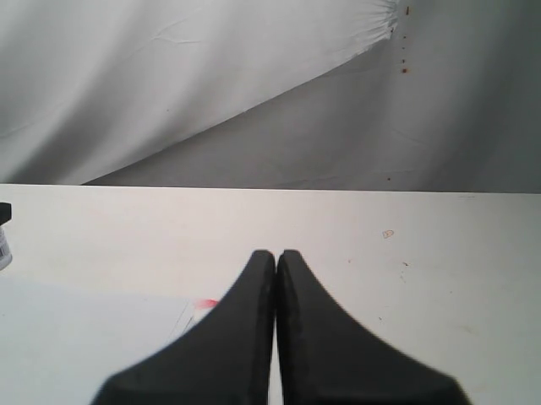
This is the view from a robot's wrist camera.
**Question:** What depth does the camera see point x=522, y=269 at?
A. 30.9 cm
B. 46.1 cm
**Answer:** B

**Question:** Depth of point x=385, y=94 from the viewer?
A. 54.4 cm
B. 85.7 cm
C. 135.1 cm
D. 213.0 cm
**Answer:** B

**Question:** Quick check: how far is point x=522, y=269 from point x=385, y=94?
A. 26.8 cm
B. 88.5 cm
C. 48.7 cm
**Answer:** C

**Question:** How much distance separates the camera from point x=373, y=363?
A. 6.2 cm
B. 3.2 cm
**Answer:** A

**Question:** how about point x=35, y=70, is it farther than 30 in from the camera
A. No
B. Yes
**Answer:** B

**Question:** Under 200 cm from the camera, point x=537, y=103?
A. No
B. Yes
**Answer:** B

